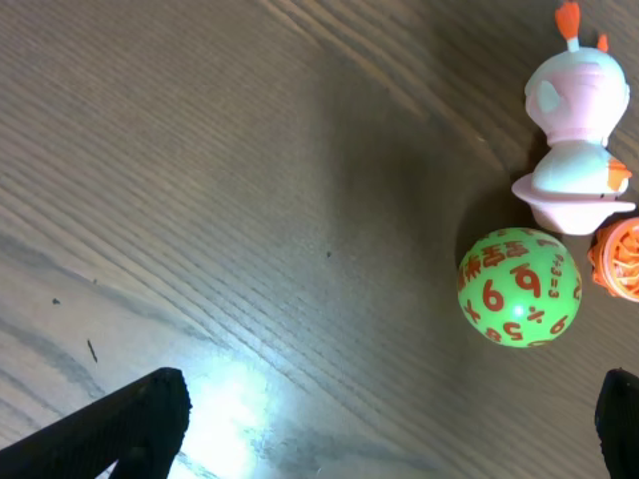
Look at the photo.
(1) What is the lateral distance, with direction, from the gripper tips to the orange disc in metres?
Solution: 0.154 right
(2) What is the lateral distance, with direction, from the gripper tips to the pink-and-white duck-like toy in metres?
Solution: 0.104 right
(3) What is the lateral distance, with direction, from the gripper tips to the green ball in metres?
Solution: 0.066 right
(4) Approach-axis distance from fingertips to the orange disc, please. Report lengths in metres. Number only.
Solution: 0.161
(5) How far is the pink-and-white duck-like toy from the tool's pointing line, up or down, in the wrist camera image in metres?
Solution: 0.042 up
